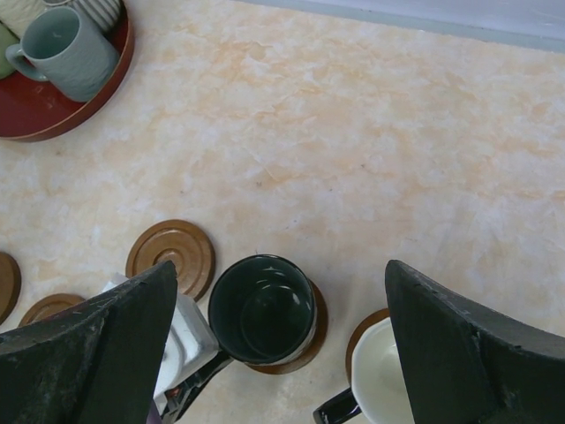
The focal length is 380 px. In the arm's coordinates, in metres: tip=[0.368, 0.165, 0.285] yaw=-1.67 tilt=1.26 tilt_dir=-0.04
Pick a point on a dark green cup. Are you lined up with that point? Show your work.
Dark green cup: pixel (263, 306)
Where the gripper would land if lowered vertically: (336, 331)
Error right in the picture ≈ -0.073 m
Error up in the picture ≈ 0.024 m
Picture right, in the arm's axes = (cos(yaw), sin(yaw)) = (cos(-1.67), sin(-1.67)) = (-0.099, -0.995)
Picture up, in the arm's axes = (-sin(yaw), cos(yaw)) = (0.995, -0.099)
Move = error right × picture right + error up × picture up = -0.073 × (-0.099, -0.995) + 0.024 × (0.995, -0.099) = (0.031, 0.070) m
New position = tip + move = (0.368, 0.165) + (0.031, 0.070) = (0.399, 0.235) m
Distance to move = √(0.031² + 0.070²) = 0.077 m
Lined up (within 0.02 m)? 0.077 ≥ 0.02, so no
